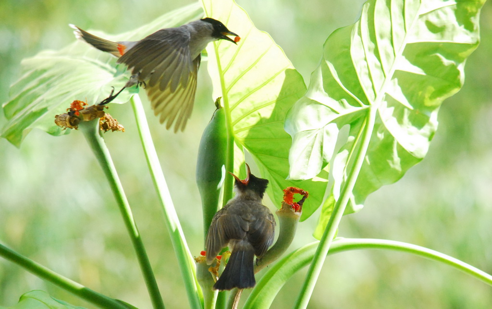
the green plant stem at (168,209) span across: 0.013 meters
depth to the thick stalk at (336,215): 0.759 meters
